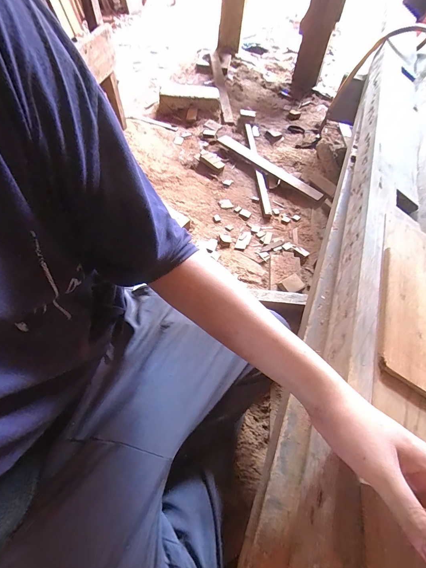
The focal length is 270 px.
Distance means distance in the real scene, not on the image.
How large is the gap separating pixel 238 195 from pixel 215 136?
1.189 feet

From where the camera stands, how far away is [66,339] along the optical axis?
35.1cm

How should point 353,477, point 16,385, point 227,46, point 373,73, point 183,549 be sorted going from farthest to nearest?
point 227,46
point 373,73
point 183,549
point 353,477
point 16,385

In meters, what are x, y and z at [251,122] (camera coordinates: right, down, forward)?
(0.183, -0.767, 1.301)

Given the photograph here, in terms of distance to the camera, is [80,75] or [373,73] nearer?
[80,75]

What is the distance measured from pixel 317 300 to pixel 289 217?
1.905 feet

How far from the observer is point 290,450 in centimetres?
34.1

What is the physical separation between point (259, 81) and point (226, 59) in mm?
228

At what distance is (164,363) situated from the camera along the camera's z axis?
426mm

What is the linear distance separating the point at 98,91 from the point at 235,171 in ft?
3.05

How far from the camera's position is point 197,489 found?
0.45 meters

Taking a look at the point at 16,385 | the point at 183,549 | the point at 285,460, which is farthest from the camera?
the point at 183,549

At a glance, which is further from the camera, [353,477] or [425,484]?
[353,477]

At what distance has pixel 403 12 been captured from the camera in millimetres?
1113

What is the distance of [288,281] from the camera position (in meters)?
0.79

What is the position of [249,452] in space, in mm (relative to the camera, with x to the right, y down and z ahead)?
(78, 363, 585)

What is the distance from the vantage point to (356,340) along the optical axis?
36.0 centimetres

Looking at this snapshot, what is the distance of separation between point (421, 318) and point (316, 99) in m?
1.45

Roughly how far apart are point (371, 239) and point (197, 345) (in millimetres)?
334

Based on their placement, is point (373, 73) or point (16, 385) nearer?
point (16, 385)

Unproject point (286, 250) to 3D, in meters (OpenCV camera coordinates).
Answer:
(0.234, -0.106, 0.867)

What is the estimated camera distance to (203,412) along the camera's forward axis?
426mm

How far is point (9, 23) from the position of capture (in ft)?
0.57
